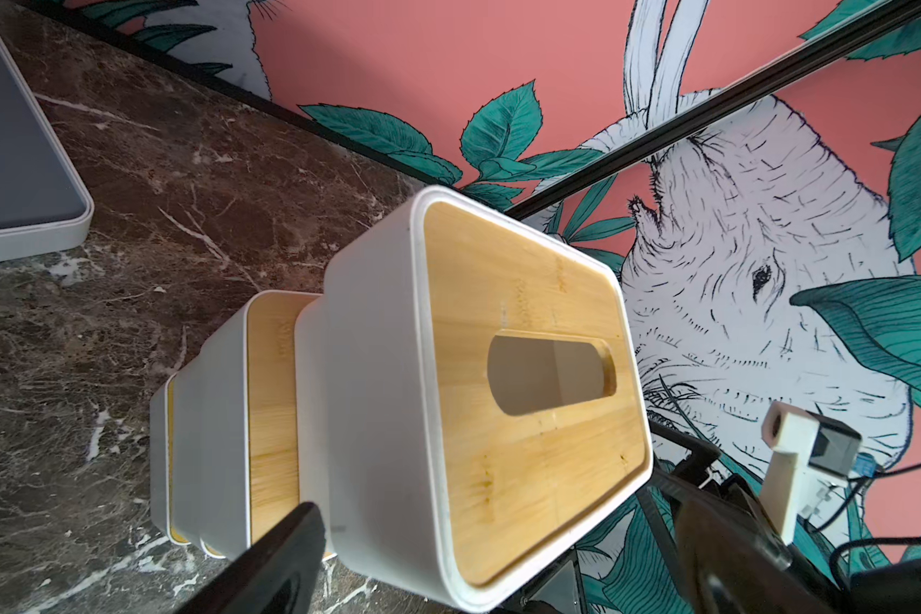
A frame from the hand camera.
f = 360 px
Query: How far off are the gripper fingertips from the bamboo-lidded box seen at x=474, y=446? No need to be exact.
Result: 1 inch
